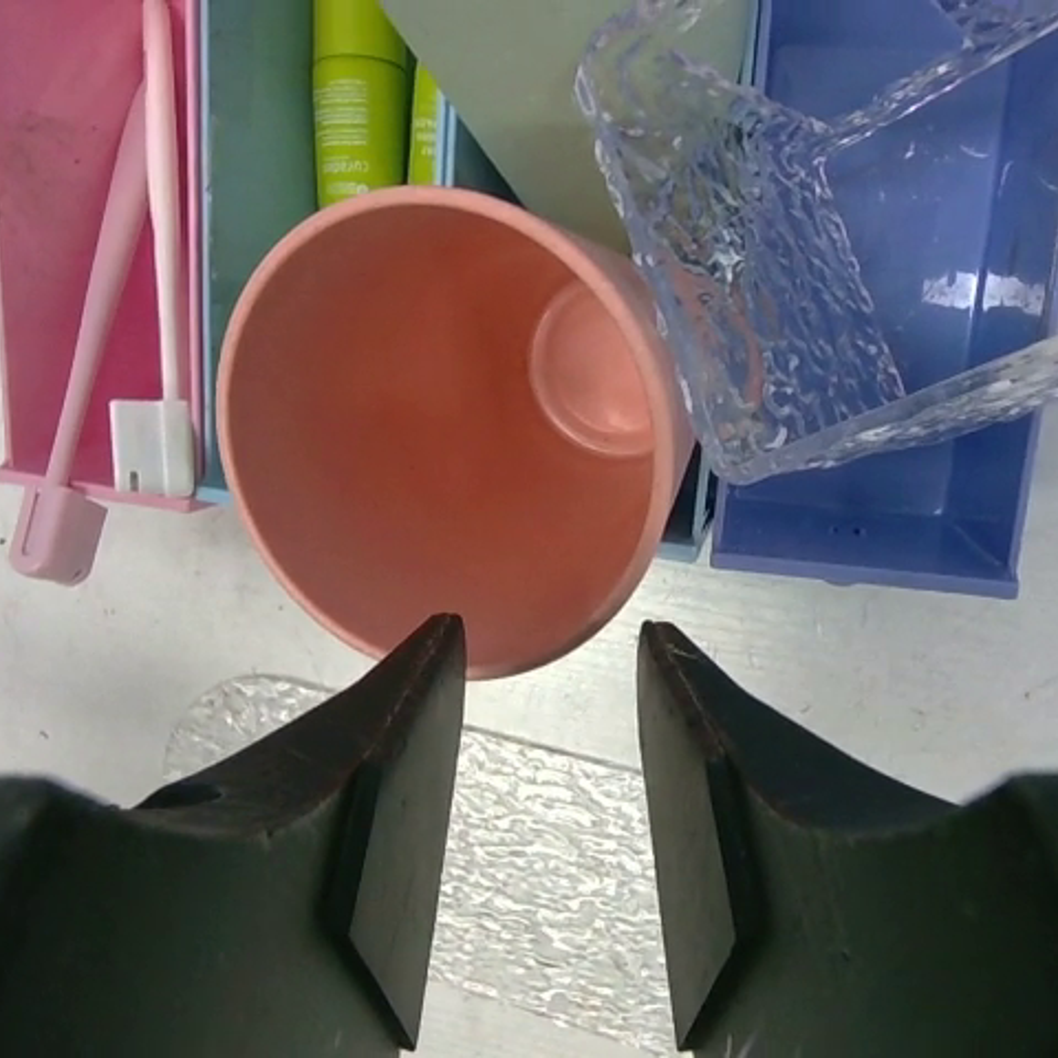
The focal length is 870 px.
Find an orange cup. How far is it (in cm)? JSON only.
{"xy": [452, 417], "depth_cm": 21.1}
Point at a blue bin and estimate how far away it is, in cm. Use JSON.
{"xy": [957, 199], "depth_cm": 25.5}
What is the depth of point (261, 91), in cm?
25.6
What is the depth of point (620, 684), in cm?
31.7
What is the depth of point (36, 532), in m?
0.26
